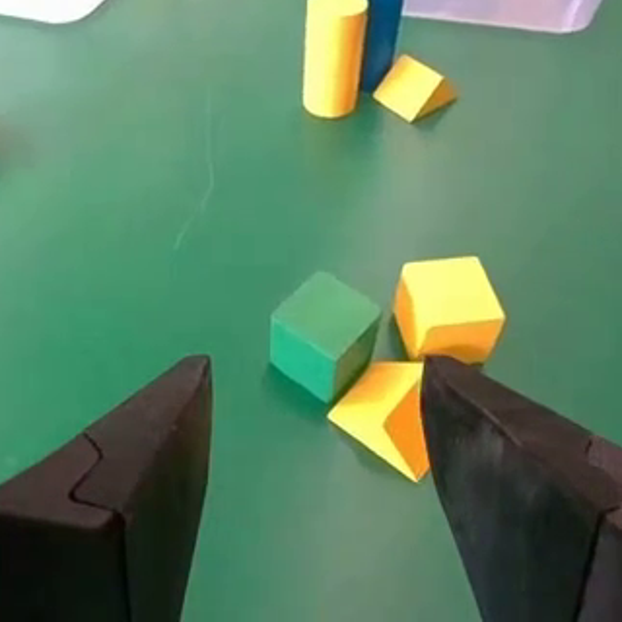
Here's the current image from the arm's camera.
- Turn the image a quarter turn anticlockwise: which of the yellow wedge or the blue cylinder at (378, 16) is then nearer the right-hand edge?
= the yellow wedge
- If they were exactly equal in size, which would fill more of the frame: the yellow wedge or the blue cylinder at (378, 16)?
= the yellow wedge
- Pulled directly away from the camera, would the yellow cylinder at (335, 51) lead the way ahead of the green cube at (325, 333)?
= yes
